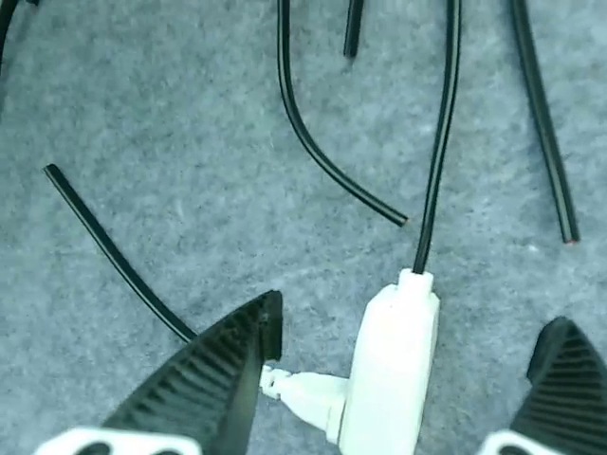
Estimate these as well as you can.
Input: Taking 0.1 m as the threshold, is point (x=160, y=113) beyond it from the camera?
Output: Yes.
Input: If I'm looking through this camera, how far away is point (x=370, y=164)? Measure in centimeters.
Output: About 15.0 cm.
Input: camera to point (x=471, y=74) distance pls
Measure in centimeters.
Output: About 13.8 cm.
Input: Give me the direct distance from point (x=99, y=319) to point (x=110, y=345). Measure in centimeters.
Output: About 1.3 cm.
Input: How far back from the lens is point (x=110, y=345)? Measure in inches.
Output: About 7.6 in.
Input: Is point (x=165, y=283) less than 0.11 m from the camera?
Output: No.
